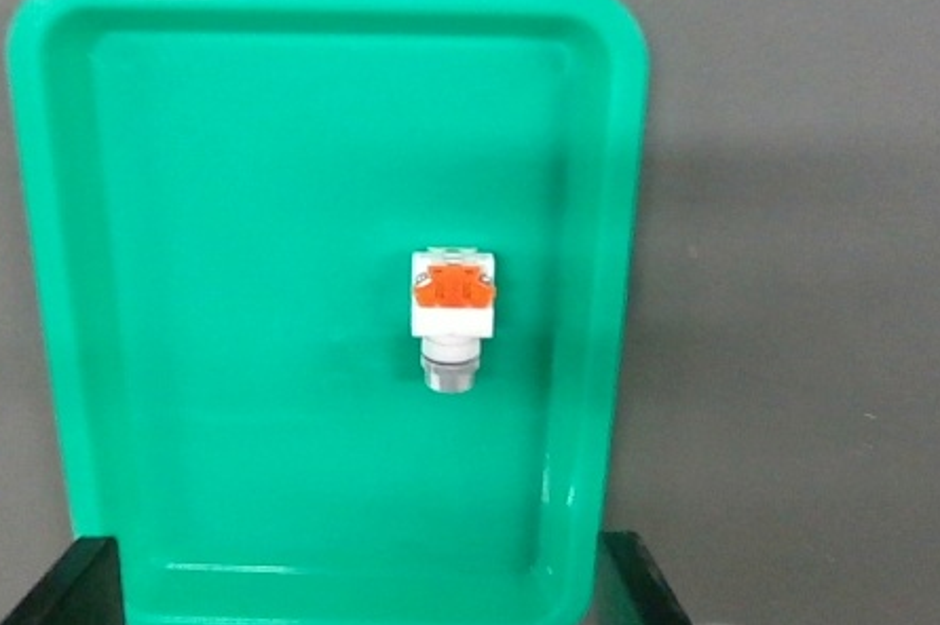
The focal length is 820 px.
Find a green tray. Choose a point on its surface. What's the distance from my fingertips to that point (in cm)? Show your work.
Where the fingertips would meet: pixel (362, 588), depth ≈ 16.4 cm
Green tray: pixel (246, 144), depth ≈ 37.4 cm
Ahead = object depth − fingertip depth = 37.4 − 16.4 = 21.0 cm
Right of the fingertips ≈ -6.6 cm
Down from the fingertips ≈ -12.4 cm
Total distance = √(ahead² + right² + down²) = √(21.0² + (-6.6)² + (-12.4)²) = 25.3 cm
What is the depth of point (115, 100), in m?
0.37
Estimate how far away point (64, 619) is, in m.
0.13
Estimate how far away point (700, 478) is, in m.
0.43
